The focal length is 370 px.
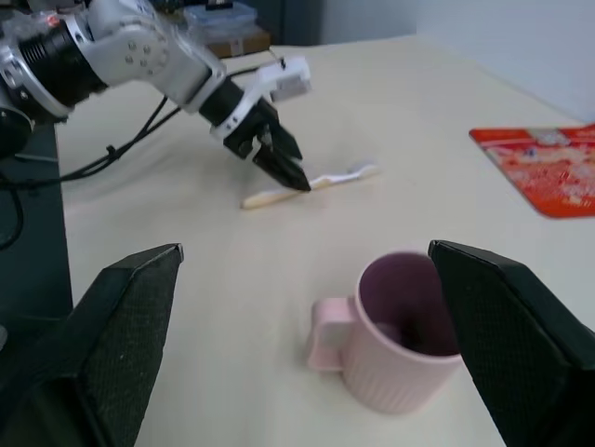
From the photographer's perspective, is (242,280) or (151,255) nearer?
(151,255)

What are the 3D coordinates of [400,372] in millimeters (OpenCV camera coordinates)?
(66, 90, 220)

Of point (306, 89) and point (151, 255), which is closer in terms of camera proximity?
point (151, 255)

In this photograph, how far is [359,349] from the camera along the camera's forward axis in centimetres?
23.2

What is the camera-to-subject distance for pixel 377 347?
21.4 cm

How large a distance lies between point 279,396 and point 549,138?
0.571 m

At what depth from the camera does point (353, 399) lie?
0.269 meters

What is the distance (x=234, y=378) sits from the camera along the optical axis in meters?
0.276

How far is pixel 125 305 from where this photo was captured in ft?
0.224

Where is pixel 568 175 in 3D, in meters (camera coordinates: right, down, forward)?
(0.382, -0.067, 0.497)

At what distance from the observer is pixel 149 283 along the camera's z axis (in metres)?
0.079

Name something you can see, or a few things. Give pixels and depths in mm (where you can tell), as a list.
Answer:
- mug (395, 335)
- toothbrush (314, 184): 433 mm

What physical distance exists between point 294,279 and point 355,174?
0.570 feet

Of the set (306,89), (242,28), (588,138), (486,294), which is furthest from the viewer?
(242,28)

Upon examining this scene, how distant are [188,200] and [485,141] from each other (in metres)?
0.441

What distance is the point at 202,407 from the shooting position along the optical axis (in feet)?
0.854

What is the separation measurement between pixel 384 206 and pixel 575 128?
41.8 centimetres

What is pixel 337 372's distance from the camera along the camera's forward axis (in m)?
0.283
